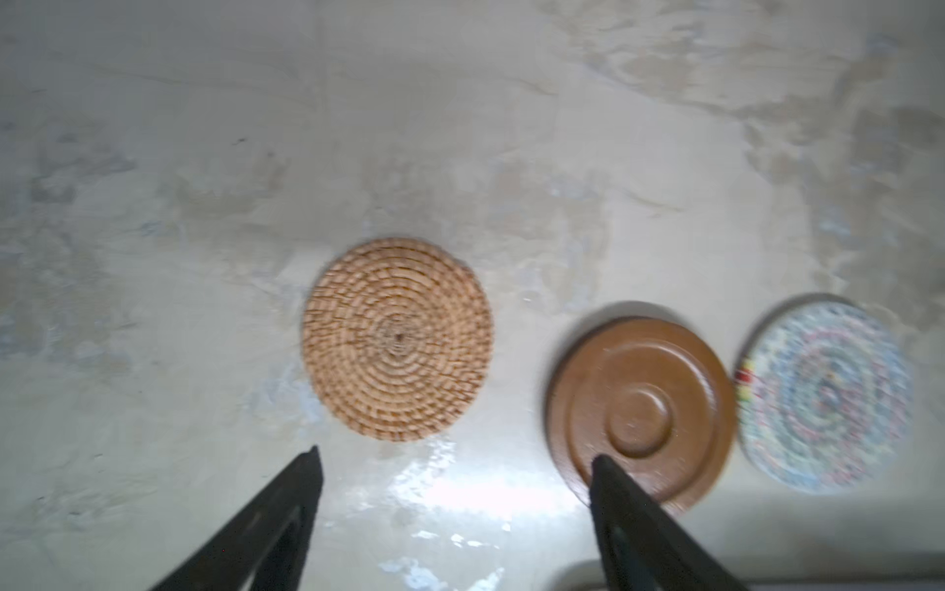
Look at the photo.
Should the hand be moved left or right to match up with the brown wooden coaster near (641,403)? right
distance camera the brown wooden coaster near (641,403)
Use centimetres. 18.7
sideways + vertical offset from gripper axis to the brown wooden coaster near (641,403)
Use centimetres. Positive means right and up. 10.5, -5.1
